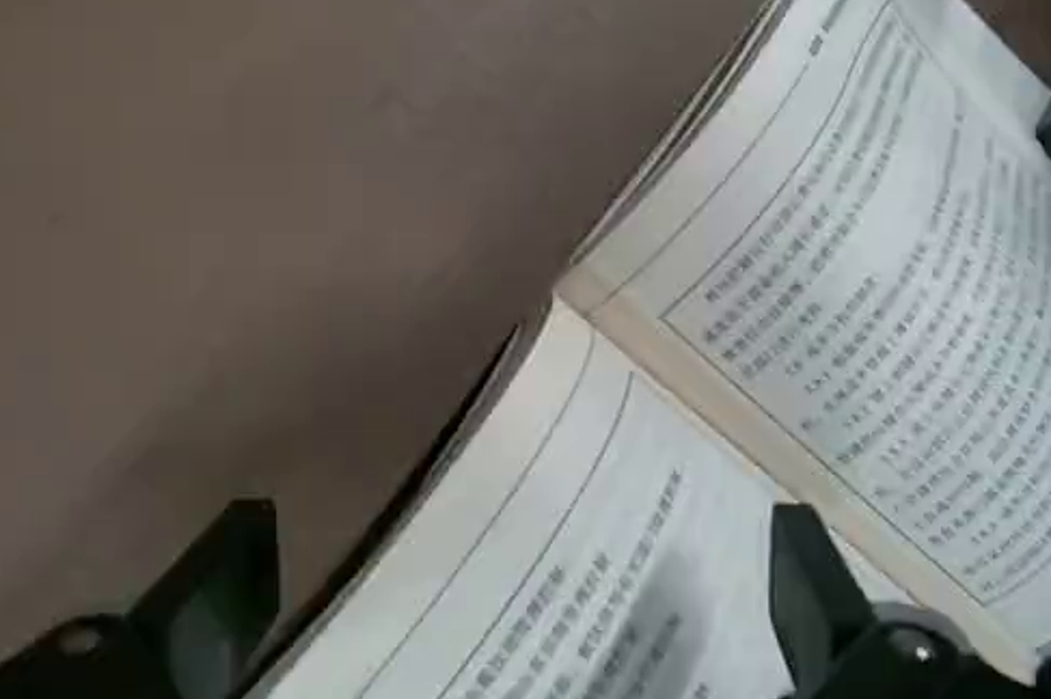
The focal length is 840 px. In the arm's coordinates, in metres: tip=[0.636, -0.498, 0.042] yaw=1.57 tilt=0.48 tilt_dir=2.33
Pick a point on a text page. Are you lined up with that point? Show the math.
Text page: at (993, 346)
Spot straight below the gripper: (522, 513)
Offset right in the image ≈ 0.124 m
Offset up in the image ≈ 0.036 m
Image right, in the arm's axes = (cos(yaw), sin(yaw)) = (cos(1.57), sin(1.57)) = (0.001, 1.000)
Image up, in the arm's axes = (-sin(yaw), cos(yaw)) = (-1.000, 0.001)
Move = offset right × image right + offset up × image up = 0.124 × (0.001, 1.000) + 0.036 × (-1.000, 0.001) = (-0.036, 0.124) m
Goal = tip + move = (0.636, -0.498) + (-0.036, 0.124) = (0.600, -0.374) m
Distance to move = √((-0.036)² + 0.124²) = 0.129 m
Lined up (within 0.02 m)? 0.129 ≥ 0.02, so no
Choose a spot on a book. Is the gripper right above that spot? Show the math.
Book: at (844, 303)
Spot straight below the gripper: (522, 513)
Offset right in the image ≈ 0.081 m
Offset up in the image ≈ 0.045 m
Image right, in the arm's axes = (cos(yaw), sin(yaw)) = (cos(1.57), sin(1.57)) = (0.001, 1.000)
Image up, in the arm's axes = (-sin(yaw), cos(yaw)) = (-1.000, 0.001)
Move = offset right × image right + offset up × image up = 0.081 × (0.001, 1.000) + 0.045 × (-1.000, 0.001) = (-0.045, 0.081) m
Goal = tip + move = (0.636, -0.498) + (-0.045, 0.081) = (0.591, -0.417) m
Distance to move = √((-0.045)² + 0.081²) = 0.093 m
Lined up (within 0.02 m)? 0.093 ≥ 0.02, so no
